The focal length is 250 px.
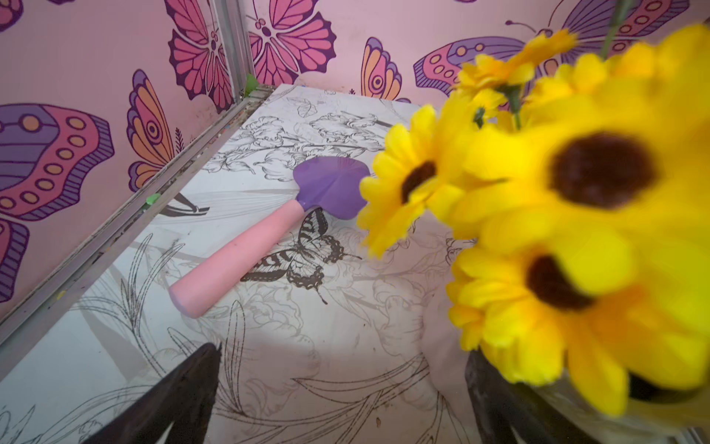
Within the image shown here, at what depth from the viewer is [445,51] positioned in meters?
0.38

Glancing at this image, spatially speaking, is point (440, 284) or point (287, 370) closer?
point (287, 370)

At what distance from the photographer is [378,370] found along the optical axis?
0.495 feet

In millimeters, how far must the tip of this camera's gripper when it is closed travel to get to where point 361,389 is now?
66

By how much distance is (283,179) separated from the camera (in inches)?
10.42

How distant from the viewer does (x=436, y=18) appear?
1.171ft

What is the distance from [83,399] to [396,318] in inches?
7.19

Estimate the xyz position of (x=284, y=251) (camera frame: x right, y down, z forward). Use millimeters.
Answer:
(-49, 26, 204)

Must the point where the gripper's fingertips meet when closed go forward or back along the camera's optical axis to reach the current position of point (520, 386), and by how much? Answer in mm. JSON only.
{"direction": "back", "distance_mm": 22}

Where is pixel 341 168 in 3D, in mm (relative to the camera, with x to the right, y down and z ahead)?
(-3, -46, 247)

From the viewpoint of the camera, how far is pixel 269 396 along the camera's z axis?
0.14m

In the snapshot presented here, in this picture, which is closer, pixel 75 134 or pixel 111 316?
pixel 111 316

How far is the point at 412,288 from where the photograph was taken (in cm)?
18.8

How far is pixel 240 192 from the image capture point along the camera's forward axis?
0.25m

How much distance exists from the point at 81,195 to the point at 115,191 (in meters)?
0.03

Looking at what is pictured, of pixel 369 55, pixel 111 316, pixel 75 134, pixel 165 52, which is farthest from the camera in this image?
pixel 369 55

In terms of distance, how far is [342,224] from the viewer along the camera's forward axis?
226 mm

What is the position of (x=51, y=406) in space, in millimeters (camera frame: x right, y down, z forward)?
(-155, 94, 131)

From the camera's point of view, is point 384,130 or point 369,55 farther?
point 369,55

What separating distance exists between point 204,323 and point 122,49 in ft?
0.93

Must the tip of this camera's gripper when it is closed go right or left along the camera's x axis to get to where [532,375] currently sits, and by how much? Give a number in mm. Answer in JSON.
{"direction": "right", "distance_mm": 36}

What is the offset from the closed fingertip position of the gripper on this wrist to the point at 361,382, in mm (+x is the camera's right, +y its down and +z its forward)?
(10, 40, 51)

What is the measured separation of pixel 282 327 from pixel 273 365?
21 mm

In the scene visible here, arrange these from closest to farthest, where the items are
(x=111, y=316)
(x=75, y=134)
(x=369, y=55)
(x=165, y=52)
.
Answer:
(x=111, y=316) → (x=75, y=134) → (x=165, y=52) → (x=369, y=55)

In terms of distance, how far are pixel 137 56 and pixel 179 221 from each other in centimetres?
19.8

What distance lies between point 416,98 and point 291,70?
0.23 meters

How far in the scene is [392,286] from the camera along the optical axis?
18.8cm
